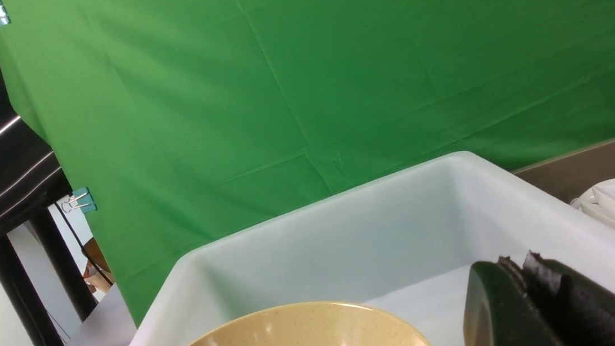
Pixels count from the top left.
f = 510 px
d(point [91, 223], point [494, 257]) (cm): 53
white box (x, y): [351, 230]
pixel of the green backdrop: [351, 74]
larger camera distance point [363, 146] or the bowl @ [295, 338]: point [363, 146]
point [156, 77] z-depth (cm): 66
